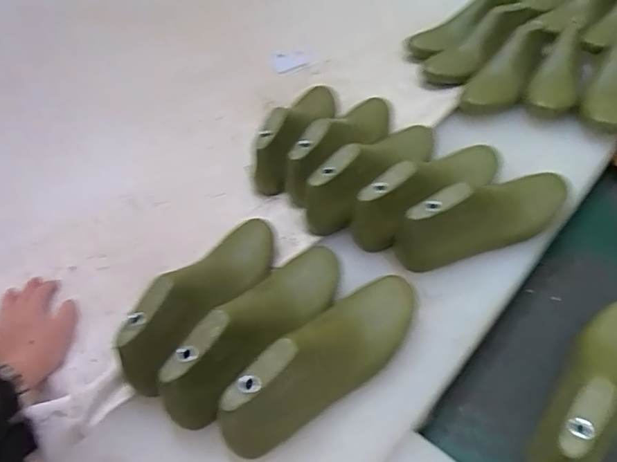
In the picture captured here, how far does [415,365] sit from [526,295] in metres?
0.21

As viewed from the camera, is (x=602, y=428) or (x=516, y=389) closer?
(x=602, y=428)

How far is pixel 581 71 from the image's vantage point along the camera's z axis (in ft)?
2.90

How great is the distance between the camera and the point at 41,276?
2.107 ft

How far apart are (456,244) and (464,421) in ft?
0.64

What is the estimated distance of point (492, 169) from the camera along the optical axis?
2.272 ft

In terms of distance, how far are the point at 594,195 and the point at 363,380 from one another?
46.8 cm

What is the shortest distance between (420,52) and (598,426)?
0.69 metres

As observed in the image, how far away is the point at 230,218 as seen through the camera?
0.69 metres

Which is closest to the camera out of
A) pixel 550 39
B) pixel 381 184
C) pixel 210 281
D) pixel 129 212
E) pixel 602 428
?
pixel 602 428

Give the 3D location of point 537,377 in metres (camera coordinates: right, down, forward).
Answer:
(0.259, 0.166, 0.578)

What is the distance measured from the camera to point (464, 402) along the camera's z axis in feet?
1.79

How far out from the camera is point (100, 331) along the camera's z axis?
588 mm

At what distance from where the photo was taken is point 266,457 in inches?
18.52

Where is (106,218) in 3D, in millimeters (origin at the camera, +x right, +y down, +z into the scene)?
(-287, -17, 723)

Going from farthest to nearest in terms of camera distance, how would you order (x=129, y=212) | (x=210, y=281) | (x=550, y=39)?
(x=550, y=39) > (x=129, y=212) > (x=210, y=281)

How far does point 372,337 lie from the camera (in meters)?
0.53

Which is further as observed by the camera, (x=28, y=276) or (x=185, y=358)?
(x=28, y=276)

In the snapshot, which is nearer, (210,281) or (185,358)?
(185,358)

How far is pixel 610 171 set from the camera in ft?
2.48

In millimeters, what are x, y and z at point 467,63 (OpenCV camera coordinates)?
(276, -291, 885)

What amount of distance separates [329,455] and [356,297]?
0.16 m

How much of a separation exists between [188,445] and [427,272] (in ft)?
1.07
